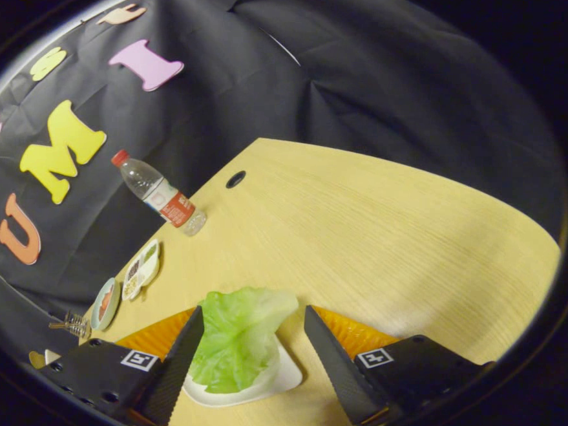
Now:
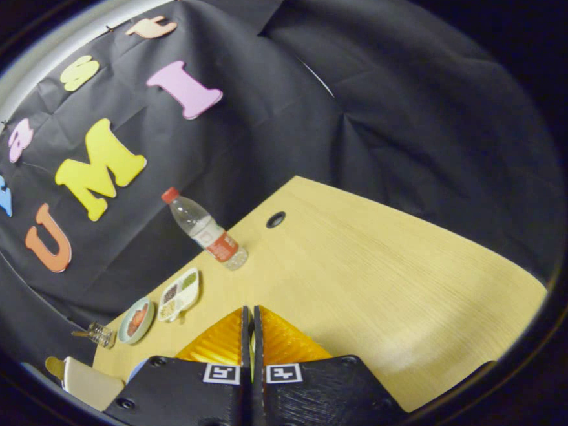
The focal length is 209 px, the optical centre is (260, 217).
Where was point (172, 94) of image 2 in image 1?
[133, 69]
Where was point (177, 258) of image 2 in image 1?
[140, 233]
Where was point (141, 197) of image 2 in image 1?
[102, 173]
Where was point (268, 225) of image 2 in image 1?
[228, 185]
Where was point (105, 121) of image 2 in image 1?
[66, 103]
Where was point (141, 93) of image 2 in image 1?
[103, 72]
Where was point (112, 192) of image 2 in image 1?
[73, 172]
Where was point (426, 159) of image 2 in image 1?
[398, 123]
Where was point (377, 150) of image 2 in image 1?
[345, 115]
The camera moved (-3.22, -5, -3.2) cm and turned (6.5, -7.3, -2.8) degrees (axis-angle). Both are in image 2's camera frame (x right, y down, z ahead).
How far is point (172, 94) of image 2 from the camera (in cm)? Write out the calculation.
In image 1: (133, 69)
Lens distortion: too large to triangulate
Depth by eye ≈ 57.8 cm
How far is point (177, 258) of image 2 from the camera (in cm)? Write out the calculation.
In image 1: (140, 233)
Lens distortion: too large to triangulate
Depth by eye ≈ 77.3 cm
